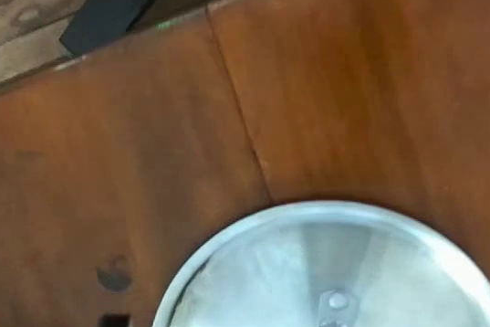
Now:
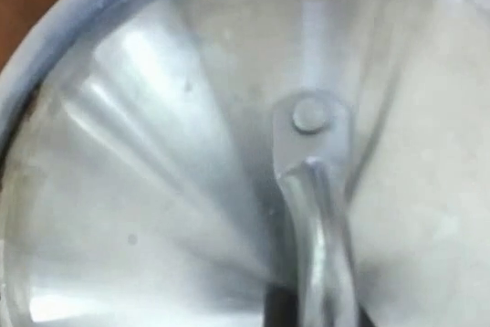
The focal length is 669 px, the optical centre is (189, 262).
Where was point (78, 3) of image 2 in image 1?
[270, 225]
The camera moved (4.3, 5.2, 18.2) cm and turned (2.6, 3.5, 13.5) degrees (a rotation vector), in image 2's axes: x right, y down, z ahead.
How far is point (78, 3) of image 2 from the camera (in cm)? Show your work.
Match in image 1: (270, 225)
Lens distortion: small
With the camera's turn undone = (270, 225) rotated by (-2.6, -3.5, -13.5) degrees = (222, 242)
Disparity in y = 242 - 3 = 239 px
Pixels from centre = 242 - 262 = -20 px
Depth = (focal length * move down - pixels from centre * move ahead) / disparity = (669 * 5.2 - (-20) * 18.2) / 239 = (3478.8 - (-364)) / 239 = 3842.8 / 239 = 16.1 cm
